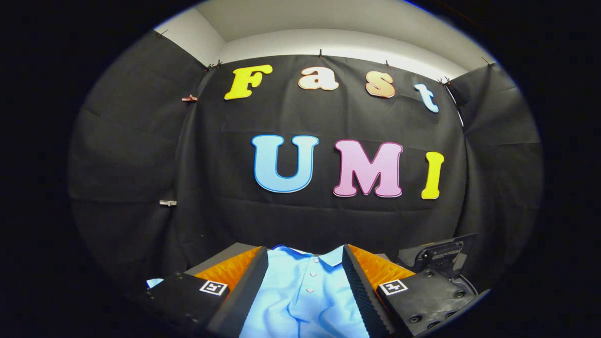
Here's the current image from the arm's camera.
How far is the surface at column 300, row 188 from where the picture was taken? Round it.
=> 78 cm.
What depth would a depth sensor at the camera report for the surface at column 191, row 202? Round it.
=> 75 cm.
Please compute the straight-line distance between the surface at column 328, row 104 and the surface at column 191, row 202. Round it.
=> 99 cm.
how far is it the surface at column 386, row 191 to the surface at column 300, row 188
Round it.
=> 44 cm.
How far is the surface at column 328, row 104 from where the picture was taken? Round it.
=> 80 cm.
Depth of the surface at column 318, row 209 from the viewer? Round it.
=> 76 cm.
Compute the depth of the surface at column 386, row 191 in camera coordinates. Round it.
=> 74 cm.
